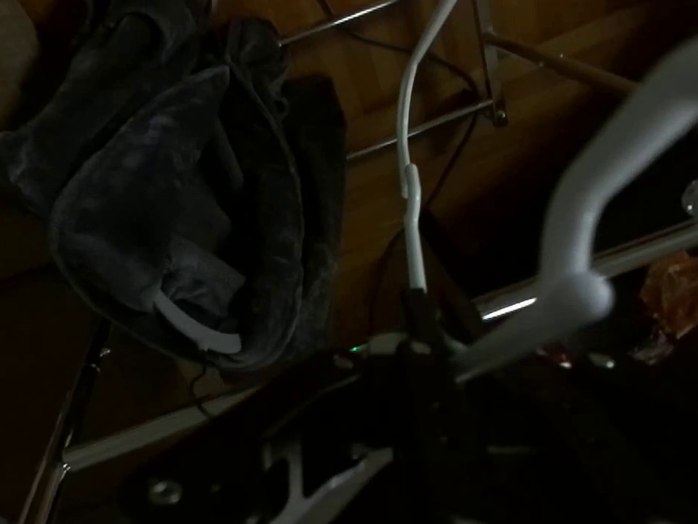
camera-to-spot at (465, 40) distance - 1166 mm
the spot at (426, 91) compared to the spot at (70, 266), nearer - the spot at (70, 266)
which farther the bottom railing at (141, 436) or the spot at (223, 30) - the spot at (223, 30)
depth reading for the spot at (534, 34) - 1188 mm
